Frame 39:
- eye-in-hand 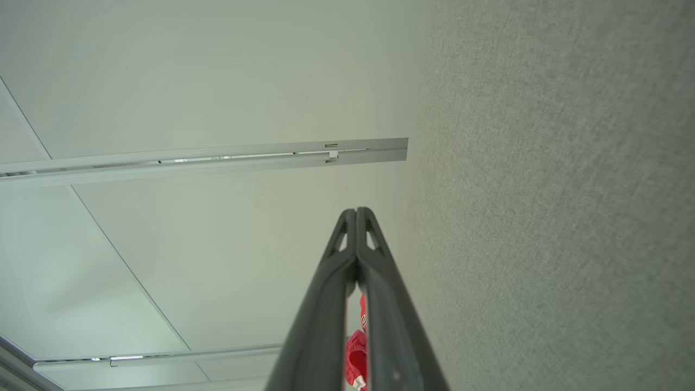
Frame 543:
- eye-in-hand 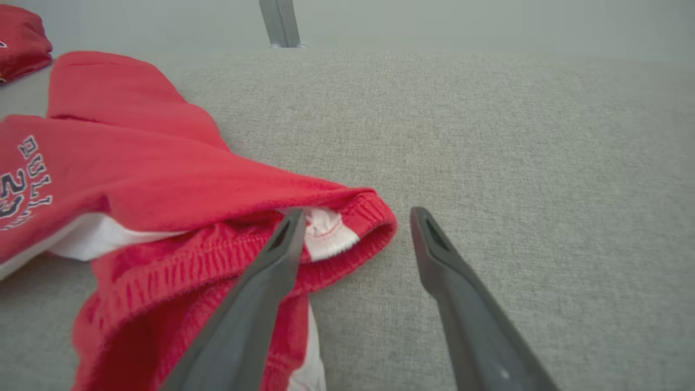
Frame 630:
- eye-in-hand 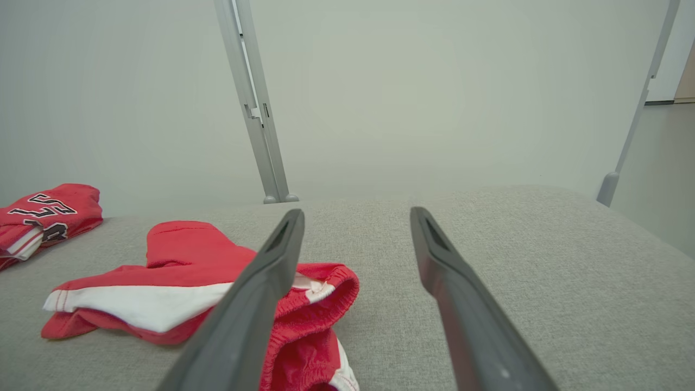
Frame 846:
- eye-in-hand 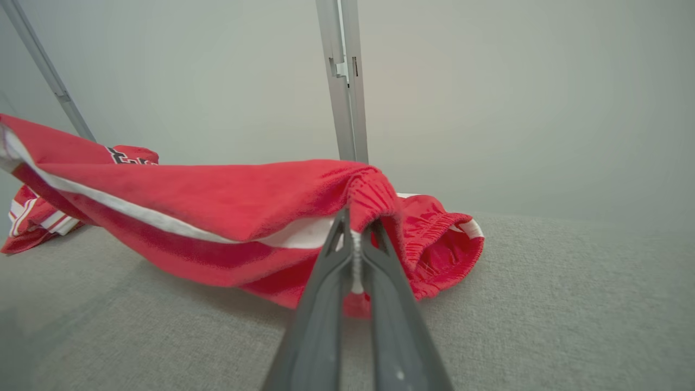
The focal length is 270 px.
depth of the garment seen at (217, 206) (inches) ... 5.6
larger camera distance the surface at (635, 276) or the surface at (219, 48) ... surface at (219, 48)
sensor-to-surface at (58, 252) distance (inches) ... 12.2
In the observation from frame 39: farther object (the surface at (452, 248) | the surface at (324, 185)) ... surface at (324, 185)
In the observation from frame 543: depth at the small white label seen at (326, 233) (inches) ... 4.3
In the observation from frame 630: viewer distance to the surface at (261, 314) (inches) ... 2.8
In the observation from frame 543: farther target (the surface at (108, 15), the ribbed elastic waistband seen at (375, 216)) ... surface at (108, 15)
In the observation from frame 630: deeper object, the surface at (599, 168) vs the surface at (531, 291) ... surface at (599, 168)
